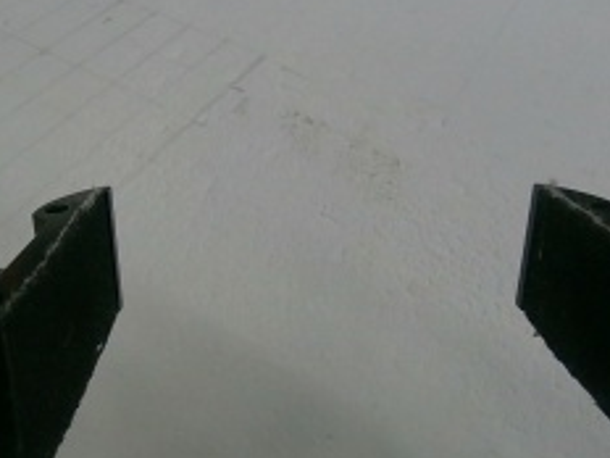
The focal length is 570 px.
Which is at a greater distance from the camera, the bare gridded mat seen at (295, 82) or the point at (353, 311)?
It would be the bare gridded mat seen at (295, 82).

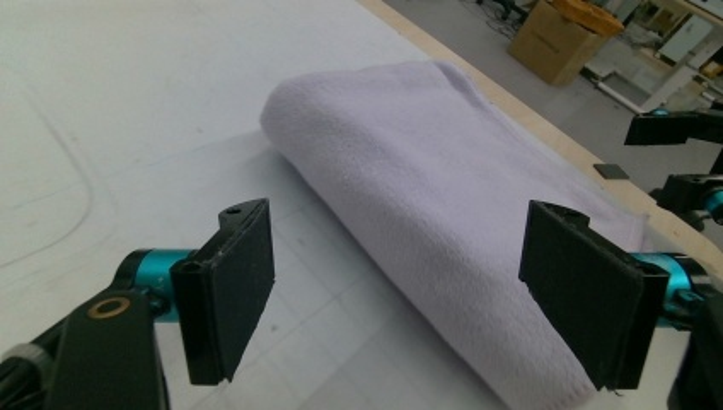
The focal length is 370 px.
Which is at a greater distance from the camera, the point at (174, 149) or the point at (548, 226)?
It would be the point at (174, 149).

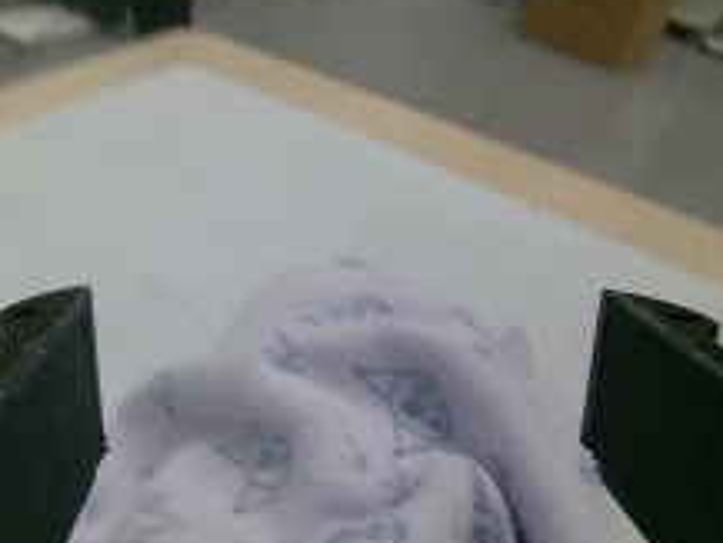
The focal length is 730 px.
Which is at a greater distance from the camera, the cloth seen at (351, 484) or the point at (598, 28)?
It would be the point at (598, 28).

